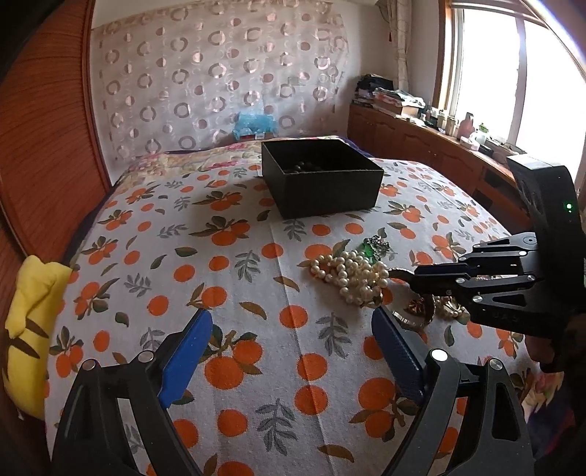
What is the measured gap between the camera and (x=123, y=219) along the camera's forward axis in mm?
250

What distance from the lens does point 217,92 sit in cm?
151.6

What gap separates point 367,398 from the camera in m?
0.119

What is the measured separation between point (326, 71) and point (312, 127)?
60.5 cm

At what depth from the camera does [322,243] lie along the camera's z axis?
0.230 metres

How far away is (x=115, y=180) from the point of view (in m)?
1.620

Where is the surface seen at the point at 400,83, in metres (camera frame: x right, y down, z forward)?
(1.007, -1.541, 1.488)

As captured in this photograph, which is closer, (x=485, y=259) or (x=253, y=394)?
(x=253, y=394)

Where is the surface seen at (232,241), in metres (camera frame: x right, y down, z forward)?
(-0.062, -0.008, 0.226)

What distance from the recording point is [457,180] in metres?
1.094

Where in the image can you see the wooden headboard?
[44, 147]

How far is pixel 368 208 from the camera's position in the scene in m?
0.281

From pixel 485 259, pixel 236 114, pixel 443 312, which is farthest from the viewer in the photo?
pixel 236 114

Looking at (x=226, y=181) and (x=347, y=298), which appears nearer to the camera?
(x=347, y=298)

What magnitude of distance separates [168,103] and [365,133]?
1.814 m

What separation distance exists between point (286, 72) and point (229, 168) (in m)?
1.869

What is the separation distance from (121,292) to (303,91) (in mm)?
2159

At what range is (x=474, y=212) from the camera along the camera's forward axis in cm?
31.1
